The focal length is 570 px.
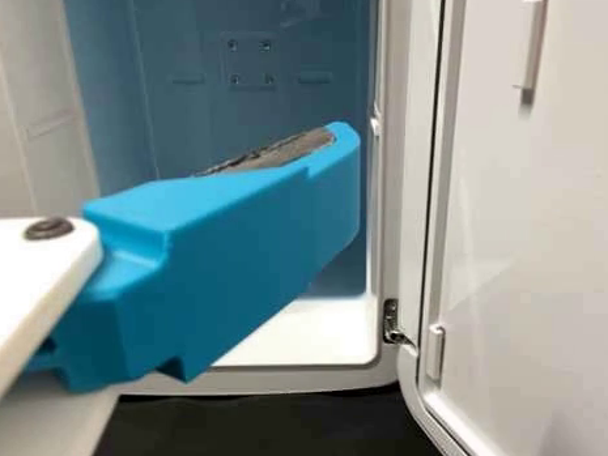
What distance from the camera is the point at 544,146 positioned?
230 mm

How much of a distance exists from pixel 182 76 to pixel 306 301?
235 millimetres

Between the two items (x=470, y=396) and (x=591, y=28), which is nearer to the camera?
(x=591, y=28)

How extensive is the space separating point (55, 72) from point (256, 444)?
0.881ft

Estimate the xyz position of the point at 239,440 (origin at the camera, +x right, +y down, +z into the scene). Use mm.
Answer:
(-41, 138, 366)

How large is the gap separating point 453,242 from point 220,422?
201 mm

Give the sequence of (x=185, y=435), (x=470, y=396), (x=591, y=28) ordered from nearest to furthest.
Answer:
(x=591, y=28) → (x=470, y=396) → (x=185, y=435)

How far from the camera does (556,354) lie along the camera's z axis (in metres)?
0.239

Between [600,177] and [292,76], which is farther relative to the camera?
[292,76]

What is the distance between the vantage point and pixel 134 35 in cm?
50.8

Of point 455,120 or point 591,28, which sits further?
point 455,120

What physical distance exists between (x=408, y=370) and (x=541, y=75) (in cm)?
20.3

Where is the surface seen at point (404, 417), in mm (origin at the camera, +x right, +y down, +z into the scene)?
(67, 126, 371)

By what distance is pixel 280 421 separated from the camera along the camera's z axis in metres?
0.378

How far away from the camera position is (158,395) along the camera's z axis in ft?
1.358

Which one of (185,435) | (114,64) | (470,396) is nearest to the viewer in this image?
(470,396)

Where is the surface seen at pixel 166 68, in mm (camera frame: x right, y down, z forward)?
(-122, -142, 526)

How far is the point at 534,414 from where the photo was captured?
0.850ft

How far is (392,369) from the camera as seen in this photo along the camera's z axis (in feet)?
1.270

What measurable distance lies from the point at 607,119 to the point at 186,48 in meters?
0.401

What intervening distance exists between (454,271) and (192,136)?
0.329 meters

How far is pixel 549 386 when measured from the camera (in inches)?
9.67

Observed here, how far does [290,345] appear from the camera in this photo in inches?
16.25
